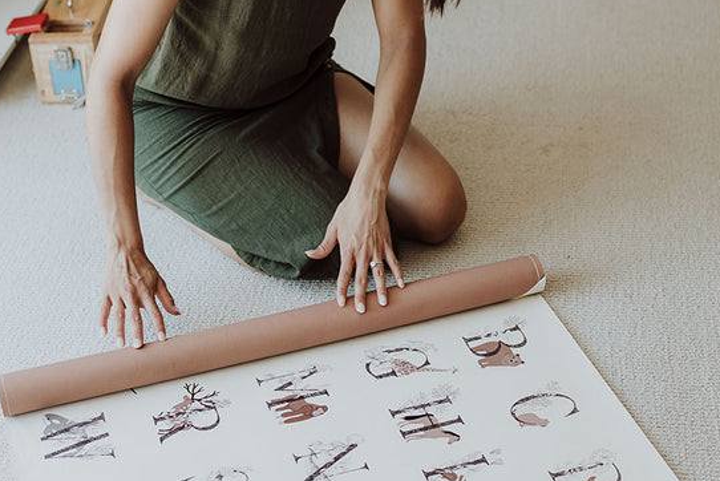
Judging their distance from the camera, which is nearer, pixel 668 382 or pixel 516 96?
pixel 668 382

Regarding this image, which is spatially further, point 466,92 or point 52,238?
point 466,92

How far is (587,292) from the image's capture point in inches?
62.7

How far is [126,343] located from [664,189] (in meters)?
0.91

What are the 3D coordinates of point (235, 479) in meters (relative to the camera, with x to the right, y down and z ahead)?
(-0.14, 0.28, 1.29)

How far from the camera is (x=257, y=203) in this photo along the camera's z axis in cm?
158

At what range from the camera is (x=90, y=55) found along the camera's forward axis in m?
1.99

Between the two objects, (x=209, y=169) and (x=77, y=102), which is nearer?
(x=209, y=169)

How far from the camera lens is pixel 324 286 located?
63.1 inches

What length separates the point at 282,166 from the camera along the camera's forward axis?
1.59 meters

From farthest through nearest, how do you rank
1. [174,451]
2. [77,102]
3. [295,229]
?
[77,102] > [295,229] > [174,451]

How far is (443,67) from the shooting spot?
2134 mm

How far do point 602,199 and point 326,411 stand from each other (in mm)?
660

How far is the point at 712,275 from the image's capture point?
163cm

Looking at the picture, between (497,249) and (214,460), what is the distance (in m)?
0.58

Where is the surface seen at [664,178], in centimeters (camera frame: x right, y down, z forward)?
(50, -10, 184)

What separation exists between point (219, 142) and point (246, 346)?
0.33 metres

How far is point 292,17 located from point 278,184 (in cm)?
23

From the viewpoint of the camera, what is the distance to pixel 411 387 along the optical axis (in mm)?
1407

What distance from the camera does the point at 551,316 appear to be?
153cm

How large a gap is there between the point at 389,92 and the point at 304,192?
18 centimetres

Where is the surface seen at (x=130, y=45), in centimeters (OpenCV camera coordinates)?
(-27, -23, 134)

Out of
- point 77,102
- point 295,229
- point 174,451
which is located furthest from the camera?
point 77,102
